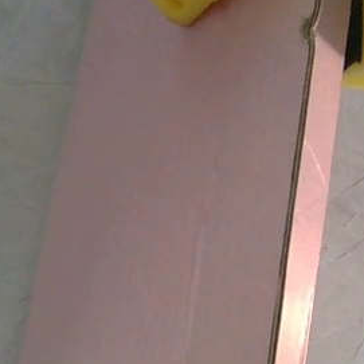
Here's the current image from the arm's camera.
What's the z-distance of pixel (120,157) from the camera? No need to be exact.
15 cm
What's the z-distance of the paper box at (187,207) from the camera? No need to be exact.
10 cm
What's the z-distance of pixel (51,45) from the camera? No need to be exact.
23 cm
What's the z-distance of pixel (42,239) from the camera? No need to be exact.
22 cm
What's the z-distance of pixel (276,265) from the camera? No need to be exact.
7 cm
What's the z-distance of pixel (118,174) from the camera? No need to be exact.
15 cm
